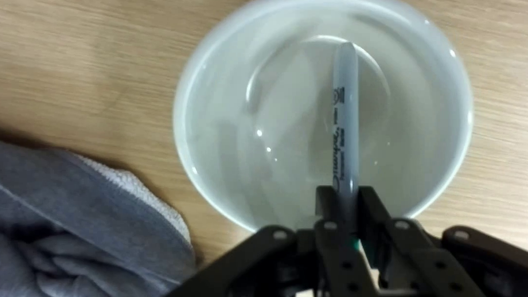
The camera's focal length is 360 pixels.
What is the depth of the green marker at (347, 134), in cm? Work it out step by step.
Physical size ≈ 1.2 cm
Edges: (332, 134), (358, 134)
Size in the image = 358 - 332 = 26 px
Distance = focal length × physical size / size in the image = 360 × 1.2 / 26 = 16.6 cm
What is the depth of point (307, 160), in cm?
22.3
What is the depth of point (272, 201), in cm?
20.8
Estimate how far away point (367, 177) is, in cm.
20.8
